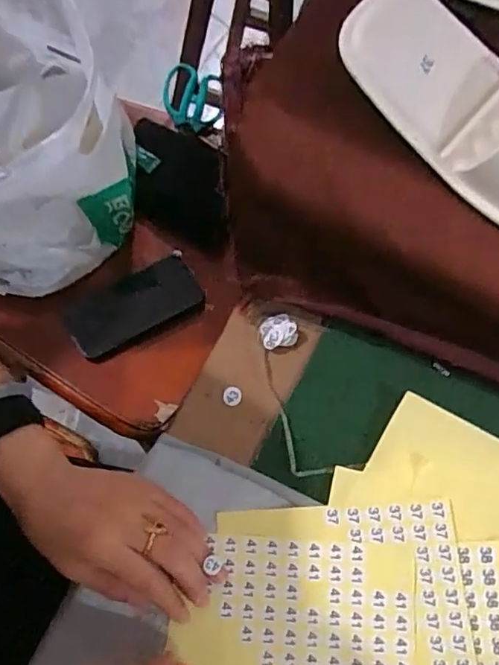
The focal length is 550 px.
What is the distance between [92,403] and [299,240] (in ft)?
1.145

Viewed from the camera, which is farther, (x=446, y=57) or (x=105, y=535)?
(x=446, y=57)

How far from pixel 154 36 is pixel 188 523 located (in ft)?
5.209

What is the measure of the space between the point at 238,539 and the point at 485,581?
161 millimetres

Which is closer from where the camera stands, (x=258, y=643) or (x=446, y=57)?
(x=258, y=643)

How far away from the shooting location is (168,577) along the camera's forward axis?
1.040 ft

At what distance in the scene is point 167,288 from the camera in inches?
28.82

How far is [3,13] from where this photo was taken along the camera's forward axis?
661mm

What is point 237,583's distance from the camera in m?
0.343

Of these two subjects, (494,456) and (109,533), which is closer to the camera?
(109,533)

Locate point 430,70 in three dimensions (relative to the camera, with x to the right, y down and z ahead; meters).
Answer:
(0.103, -0.146, 0.356)

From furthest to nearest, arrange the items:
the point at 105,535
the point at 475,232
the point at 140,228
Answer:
the point at 140,228 → the point at 475,232 → the point at 105,535

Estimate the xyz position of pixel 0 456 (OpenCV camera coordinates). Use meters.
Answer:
(-0.161, 0.080, 0.337)

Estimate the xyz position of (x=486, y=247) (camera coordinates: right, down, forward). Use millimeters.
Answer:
(138, -46, 348)

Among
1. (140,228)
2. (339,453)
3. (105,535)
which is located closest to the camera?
(105,535)

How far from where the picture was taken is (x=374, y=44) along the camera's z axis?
35.8 centimetres

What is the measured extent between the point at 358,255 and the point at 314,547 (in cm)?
19.6

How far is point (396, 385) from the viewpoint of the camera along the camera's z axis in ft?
1.361

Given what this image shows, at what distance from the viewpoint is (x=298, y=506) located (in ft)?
1.202

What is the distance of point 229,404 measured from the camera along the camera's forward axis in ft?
1.324

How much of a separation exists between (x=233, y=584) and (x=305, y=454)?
10.3cm

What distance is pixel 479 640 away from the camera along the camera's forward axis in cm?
32.9

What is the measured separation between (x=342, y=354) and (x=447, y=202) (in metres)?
0.128
